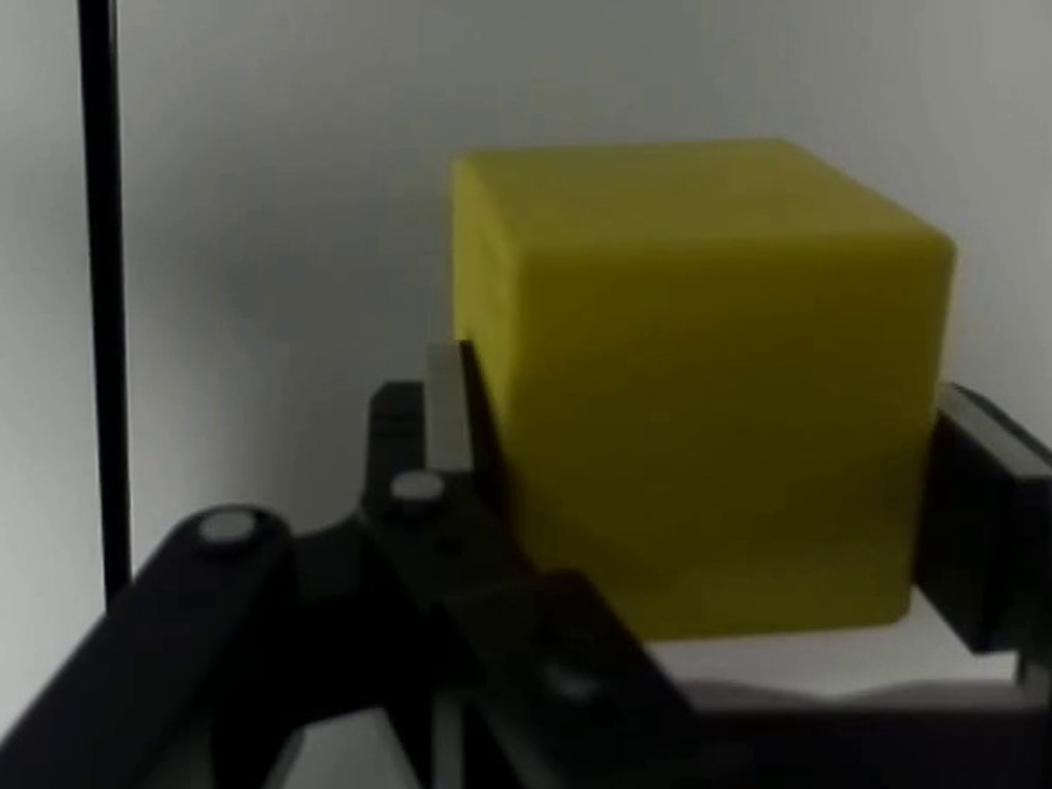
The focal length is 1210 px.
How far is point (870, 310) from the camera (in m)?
0.138
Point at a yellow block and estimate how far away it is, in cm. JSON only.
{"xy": [701, 292], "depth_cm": 13.5}
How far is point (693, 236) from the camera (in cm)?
13.7
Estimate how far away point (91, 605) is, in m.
0.282
